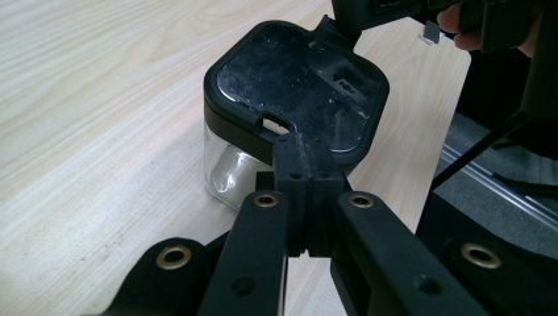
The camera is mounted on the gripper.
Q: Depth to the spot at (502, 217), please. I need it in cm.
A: From the lens, the spot at (502, 217) is about 104.5cm away.
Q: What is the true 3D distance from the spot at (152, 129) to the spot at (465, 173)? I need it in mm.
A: Measured in 3D, the distance from the spot at (152, 129) to the spot at (465, 173) is 1249mm.
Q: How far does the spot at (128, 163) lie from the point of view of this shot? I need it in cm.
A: The depth of the spot at (128, 163) is 18.2cm.
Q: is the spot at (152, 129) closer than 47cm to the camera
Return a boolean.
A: True
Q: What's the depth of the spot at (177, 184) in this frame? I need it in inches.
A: The spot at (177, 184) lies at roughly 7.2in from the camera.
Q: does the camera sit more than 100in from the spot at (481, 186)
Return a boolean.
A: False
